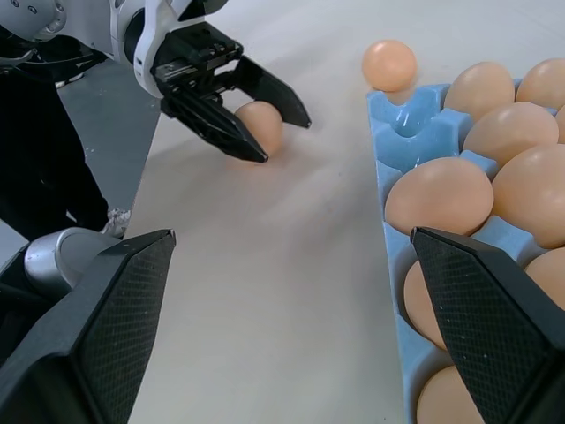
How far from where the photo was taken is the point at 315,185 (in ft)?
0.81

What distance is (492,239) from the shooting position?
0.14 m

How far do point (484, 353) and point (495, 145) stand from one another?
13.5 centimetres

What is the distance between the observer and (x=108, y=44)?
261 millimetres

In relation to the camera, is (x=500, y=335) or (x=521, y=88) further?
(x=521, y=88)

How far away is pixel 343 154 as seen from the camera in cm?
26.3

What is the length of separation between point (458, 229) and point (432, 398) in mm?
71

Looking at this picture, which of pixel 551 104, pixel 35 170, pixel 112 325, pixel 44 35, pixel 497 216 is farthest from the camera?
pixel 35 170

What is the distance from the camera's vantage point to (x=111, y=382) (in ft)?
0.20

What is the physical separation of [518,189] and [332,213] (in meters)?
0.11

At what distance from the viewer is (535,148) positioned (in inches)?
5.77

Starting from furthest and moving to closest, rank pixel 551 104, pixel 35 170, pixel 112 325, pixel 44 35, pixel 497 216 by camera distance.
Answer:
pixel 35 170, pixel 44 35, pixel 551 104, pixel 497 216, pixel 112 325

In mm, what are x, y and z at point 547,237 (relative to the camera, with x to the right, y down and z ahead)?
(107, 10, 136)

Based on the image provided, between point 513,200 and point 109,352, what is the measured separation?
15.4 centimetres

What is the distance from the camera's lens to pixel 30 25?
0.827 feet

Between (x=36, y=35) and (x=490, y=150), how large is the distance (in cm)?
31.7

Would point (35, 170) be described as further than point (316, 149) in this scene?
Yes

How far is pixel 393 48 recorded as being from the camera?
0.28m

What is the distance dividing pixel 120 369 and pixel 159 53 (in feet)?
0.73

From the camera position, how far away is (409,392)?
0.379 feet

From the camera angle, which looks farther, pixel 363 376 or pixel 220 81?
pixel 220 81

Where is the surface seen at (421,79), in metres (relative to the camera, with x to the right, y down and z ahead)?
(0.132, -0.119, 0.314)

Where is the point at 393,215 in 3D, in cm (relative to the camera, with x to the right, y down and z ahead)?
(5.3, 0.2, 16.0)
